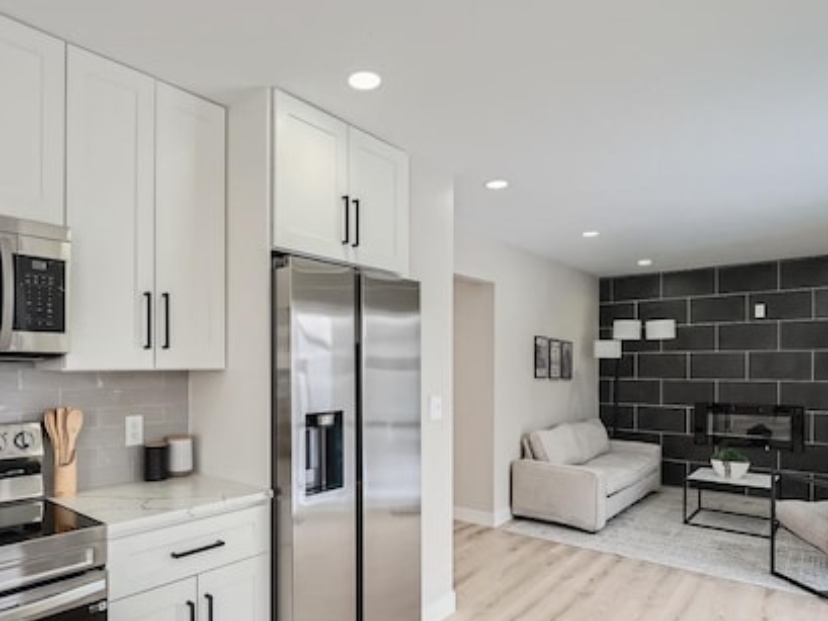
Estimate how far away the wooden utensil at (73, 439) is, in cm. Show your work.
Opposite edges: (74, 407), (74, 463)
True size ≈ 20.8 cm
Apparent size = 463 − 407 = 56 px
Focal length ≈ 600 px
Depth = focal length × true size ÷ apparent size = 600 × 20.8 ÷ 56 = 222.9 cm
